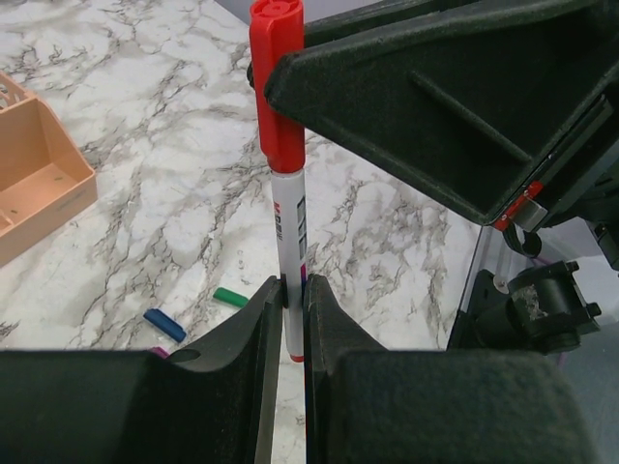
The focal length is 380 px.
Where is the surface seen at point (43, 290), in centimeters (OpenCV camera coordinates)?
(-23.7, 4.7, 33.0)

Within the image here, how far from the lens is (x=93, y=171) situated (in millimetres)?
359

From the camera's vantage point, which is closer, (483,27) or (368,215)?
(483,27)

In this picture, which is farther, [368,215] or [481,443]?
[368,215]

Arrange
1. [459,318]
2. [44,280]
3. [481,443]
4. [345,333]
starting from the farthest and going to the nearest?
[459,318]
[44,280]
[345,333]
[481,443]

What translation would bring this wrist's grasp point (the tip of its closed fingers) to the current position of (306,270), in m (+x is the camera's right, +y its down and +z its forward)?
(0.005, -0.007, -0.013)

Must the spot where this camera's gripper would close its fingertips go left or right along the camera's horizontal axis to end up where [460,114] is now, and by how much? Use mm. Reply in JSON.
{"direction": "right", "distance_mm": 46}

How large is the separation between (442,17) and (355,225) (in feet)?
1.404

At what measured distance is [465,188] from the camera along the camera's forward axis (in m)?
0.118

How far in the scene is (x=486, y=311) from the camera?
0.486m

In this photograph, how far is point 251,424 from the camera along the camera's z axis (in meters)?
0.070

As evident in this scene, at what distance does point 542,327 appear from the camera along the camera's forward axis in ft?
1.268

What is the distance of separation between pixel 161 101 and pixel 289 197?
1.487 feet

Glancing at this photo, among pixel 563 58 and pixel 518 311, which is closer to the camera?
pixel 563 58

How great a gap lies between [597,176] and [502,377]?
0.117 m

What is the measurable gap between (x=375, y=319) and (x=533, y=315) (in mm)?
167

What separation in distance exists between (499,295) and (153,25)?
2.116 feet

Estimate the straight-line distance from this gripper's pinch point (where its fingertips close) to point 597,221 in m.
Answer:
0.192

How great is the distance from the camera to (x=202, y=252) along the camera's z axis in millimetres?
407

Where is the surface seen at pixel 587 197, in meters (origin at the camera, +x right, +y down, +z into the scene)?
(0.125, -0.018, 0.171)

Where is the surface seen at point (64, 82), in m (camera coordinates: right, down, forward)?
(-0.296, -0.184, 0.447)

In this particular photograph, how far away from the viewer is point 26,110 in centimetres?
32.0

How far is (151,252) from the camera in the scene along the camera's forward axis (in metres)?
0.385

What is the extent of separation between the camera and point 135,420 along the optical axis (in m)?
0.032

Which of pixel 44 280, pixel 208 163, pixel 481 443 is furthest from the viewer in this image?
pixel 208 163

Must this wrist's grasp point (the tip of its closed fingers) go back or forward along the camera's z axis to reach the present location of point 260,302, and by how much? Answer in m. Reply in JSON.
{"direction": "back", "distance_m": 0.036}

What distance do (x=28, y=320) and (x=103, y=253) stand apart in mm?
82
